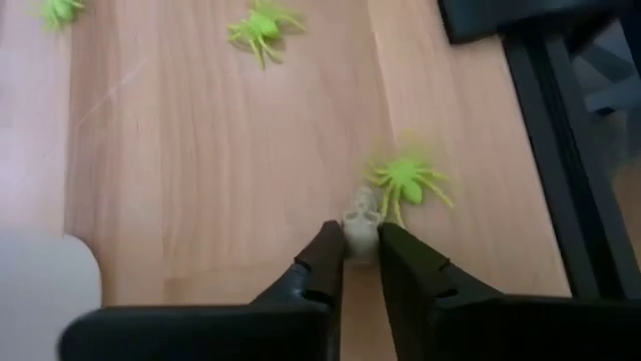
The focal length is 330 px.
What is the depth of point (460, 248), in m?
0.108
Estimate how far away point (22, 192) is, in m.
0.142
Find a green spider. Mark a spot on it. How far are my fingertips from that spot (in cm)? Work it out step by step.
Where the fingertips would meet: pixel (353, 240), depth ≈ 11.0 cm
Green spider: pixel (406, 174), depth ≈ 11.4 cm
Forward = object depth - fingertip depth = 11.4 - 11.0 = 0.4 cm
Right of the fingertips ≈ 1.9 cm
Down from the fingertips ≈ -2.2 cm
Total distance = √(forward² + right² + down²) = √(0.4² + 1.9² + (-2.2)²) = 2.9 cm
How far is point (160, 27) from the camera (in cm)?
14.6
